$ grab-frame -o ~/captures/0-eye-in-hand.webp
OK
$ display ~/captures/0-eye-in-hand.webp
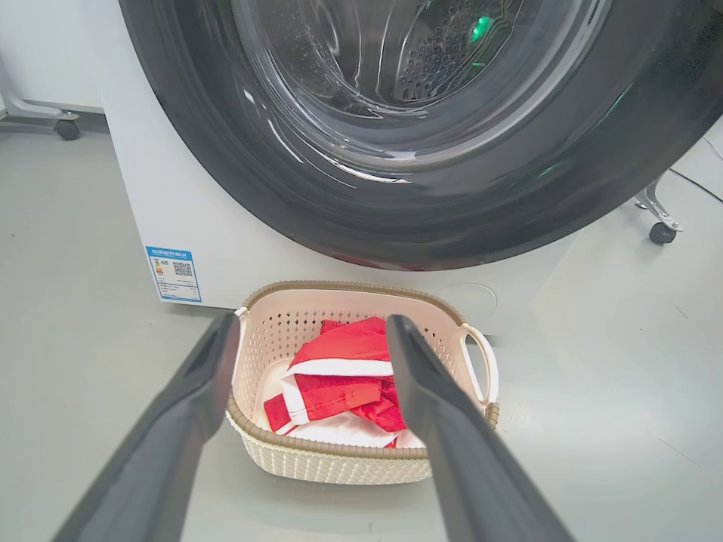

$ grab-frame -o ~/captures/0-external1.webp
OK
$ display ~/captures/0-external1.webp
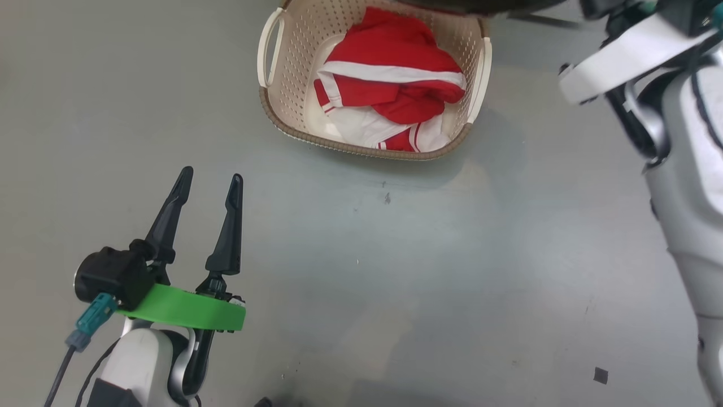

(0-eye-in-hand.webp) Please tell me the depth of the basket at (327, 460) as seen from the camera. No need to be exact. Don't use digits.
Thirty-two centimetres.
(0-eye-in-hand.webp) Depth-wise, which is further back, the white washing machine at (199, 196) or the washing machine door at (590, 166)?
The white washing machine.
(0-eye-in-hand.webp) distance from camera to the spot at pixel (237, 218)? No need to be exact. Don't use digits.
Forty-six centimetres.
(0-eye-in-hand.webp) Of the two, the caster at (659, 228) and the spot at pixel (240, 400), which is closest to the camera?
The spot at pixel (240, 400).
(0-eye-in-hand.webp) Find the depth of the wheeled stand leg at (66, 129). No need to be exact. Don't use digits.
Ninety-six centimetres.
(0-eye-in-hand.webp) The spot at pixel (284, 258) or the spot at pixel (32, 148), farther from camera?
The spot at pixel (32, 148).
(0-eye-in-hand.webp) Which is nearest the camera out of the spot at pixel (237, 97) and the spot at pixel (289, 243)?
The spot at pixel (237, 97).
